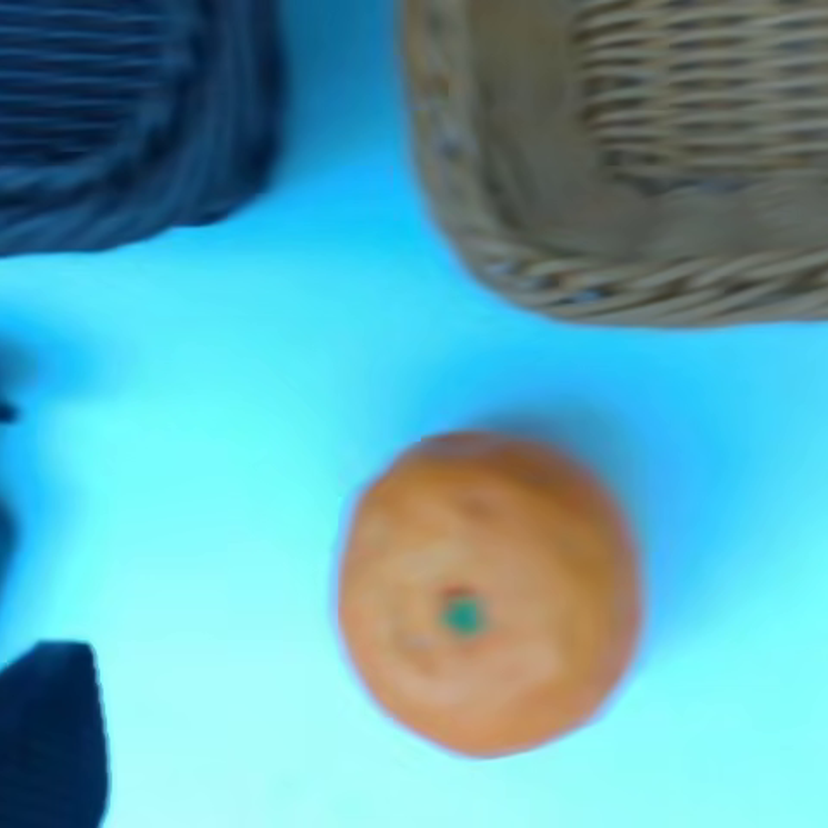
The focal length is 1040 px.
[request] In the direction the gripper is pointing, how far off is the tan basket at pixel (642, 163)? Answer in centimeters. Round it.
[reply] 17 centimeters.
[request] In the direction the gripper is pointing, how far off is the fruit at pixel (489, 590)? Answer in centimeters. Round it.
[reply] 10 centimeters.
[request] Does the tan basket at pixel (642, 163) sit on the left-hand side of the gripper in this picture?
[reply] No.
